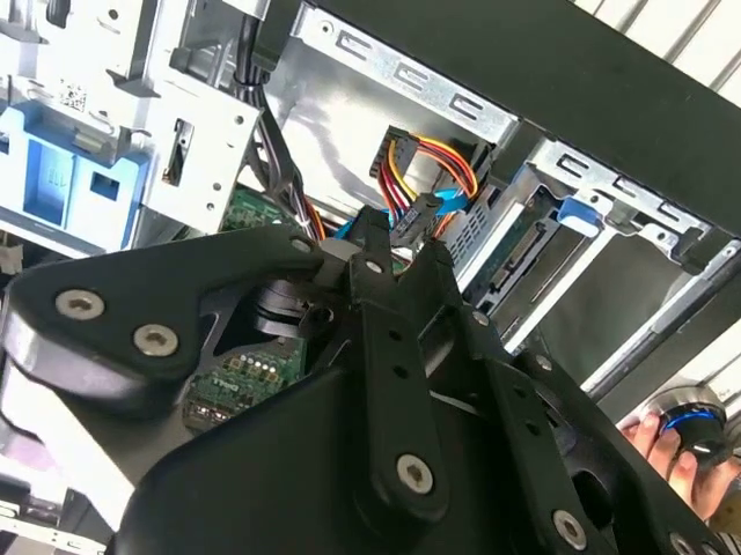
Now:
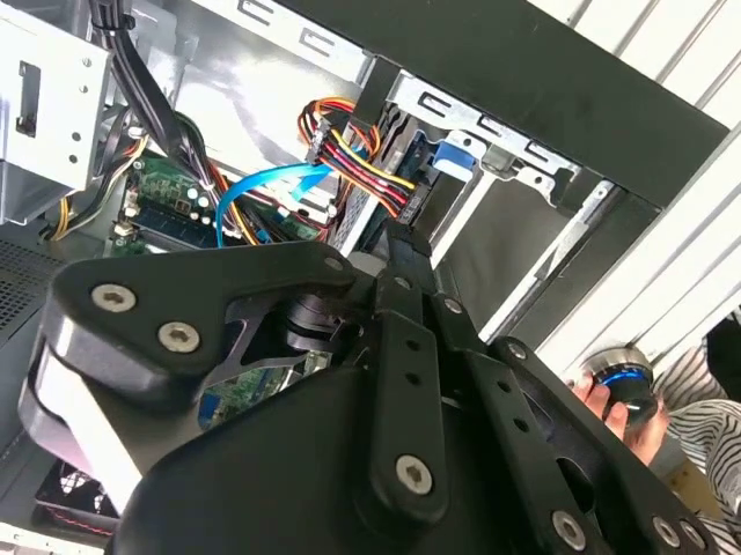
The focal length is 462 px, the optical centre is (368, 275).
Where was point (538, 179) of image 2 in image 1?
[661, 235]
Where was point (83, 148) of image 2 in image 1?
[222, 197]
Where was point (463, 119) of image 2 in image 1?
[599, 180]
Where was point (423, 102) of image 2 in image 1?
[561, 163]
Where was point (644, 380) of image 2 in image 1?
[716, 421]
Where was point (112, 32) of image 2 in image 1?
[251, 88]
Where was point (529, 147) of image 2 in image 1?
[662, 207]
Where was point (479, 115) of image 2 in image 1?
[616, 176]
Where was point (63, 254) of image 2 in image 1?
hidden
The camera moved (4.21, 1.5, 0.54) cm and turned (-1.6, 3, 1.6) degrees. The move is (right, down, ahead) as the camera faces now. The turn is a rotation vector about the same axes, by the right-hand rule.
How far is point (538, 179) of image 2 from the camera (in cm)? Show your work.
In image 1: (661, 235)
Lens distortion: small
With the camera's turn undone = (661, 235) rotated by (1.6, -3, -1.6) degrees = (628, 216)
Parallax in x = 628 - 538 = 90 px
Pixels from centre = 628 - 368 = 260 px
Depth = (focal length * move right - pixels from centre * move ahead) / parallax = (462 * 4.21 - 260 * 0.54) / 90 = (1945.02 - 140.4) / 90 = 1804.62 / 90 = 20.1 cm
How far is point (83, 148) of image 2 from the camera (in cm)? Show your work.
In image 1: (222, 197)
Lens distortion: small
With the camera's turn undone = (222, 197) rotated by (1.6, -3, -1.6) degrees = (192, 187)
Parallax in x = 192 - 83 = 109 px
Pixels from centre = 192 - 368 = -176 px
Depth = (focal length * move right - pixels from centre * move ahead) / parallax = (462 * 4.21 - (-176) * 0.54) / 109 = (1945.02 - (-95.04)) / 109 = 2040.06 / 109 = 18.7 cm
